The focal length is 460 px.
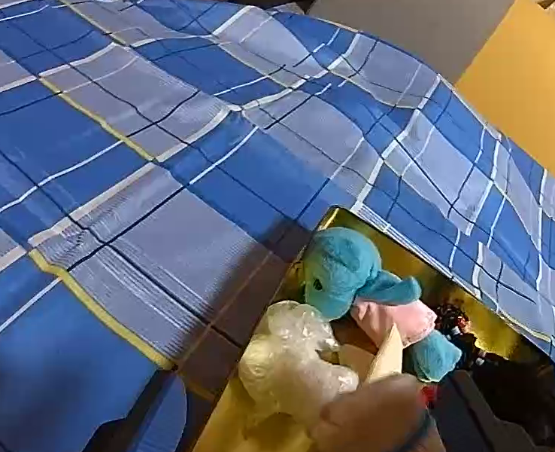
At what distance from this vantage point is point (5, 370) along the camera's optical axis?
0.218 meters

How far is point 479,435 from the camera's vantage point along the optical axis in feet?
0.270

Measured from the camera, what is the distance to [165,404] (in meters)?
0.104

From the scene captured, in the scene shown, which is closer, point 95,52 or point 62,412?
point 62,412

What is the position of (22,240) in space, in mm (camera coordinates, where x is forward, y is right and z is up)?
(281, -174, -8)

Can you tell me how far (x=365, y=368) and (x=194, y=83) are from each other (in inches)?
14.92

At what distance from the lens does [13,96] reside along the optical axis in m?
0.375

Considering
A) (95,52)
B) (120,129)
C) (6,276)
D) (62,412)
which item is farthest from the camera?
(95,52)

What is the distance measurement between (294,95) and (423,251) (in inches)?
10.80

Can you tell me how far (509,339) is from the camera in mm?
393

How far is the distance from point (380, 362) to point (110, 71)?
1.328ft

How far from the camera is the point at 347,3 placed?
977mm

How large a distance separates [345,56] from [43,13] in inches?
20.80

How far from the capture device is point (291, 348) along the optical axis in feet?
0.890

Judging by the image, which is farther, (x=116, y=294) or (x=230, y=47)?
(x=230, y=47)

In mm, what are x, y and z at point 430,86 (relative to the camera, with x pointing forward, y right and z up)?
(763, 267, 250)

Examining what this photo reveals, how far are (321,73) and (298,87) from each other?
102mm

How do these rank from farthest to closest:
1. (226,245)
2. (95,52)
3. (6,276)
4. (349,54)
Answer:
(349,54) > (95,52) > (226,245) > (6,276)

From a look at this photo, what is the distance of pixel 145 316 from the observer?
29.0cm

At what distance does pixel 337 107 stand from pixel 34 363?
51.8 centimetres

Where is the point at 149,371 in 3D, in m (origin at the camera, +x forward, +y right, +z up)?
(0.264, -0.079, -0.087)

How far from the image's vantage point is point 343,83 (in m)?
0.727

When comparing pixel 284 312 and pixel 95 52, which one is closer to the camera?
pixel 284 312
